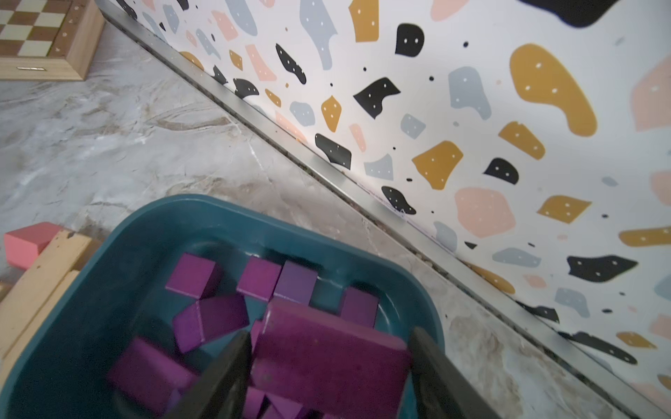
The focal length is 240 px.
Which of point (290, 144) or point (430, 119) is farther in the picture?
point (290, 144)

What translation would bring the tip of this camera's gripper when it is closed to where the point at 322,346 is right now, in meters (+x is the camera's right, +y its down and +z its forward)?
(-0.004, 0.000, -0.004)

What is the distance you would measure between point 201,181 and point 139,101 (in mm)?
138

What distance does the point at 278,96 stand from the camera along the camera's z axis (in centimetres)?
29.4

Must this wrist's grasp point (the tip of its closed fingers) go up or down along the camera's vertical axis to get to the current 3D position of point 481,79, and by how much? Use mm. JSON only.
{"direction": "up", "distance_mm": 132}

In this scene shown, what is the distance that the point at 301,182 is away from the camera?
10.96 inches

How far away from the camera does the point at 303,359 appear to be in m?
0.09

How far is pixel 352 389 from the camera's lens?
0.292 ft

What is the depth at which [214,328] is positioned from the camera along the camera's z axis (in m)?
0.18

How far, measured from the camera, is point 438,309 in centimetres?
24.0

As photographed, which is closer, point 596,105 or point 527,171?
point 596,105

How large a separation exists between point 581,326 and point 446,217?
0.17m

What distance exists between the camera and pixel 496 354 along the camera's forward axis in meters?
0.23

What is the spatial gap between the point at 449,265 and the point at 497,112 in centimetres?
17.4

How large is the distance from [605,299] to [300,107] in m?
0.35

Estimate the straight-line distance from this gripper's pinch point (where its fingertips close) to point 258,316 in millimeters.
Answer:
141

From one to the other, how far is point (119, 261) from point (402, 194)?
26.6cm

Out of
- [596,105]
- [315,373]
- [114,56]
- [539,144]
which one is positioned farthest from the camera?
[114,56]

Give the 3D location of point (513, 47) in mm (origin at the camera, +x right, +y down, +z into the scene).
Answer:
(109, -89, 140)

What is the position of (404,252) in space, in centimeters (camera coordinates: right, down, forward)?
(8.2, 4.7, 26.1)

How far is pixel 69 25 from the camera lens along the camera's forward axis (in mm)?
284

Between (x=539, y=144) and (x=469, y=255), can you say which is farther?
(x=469, y=255)

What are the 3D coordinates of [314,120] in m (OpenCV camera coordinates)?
(-0.020, -0.098, 0.284)

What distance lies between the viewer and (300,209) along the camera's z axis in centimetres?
26.4

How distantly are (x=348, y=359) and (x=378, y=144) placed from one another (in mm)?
204

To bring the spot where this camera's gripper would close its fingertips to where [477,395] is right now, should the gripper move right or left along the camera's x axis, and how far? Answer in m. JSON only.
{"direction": "right", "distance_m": 0.038}

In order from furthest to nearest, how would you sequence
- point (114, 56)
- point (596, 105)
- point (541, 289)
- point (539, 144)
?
point (114, 56) > point (541, 289) > point (539, 144) > point (596, 105)
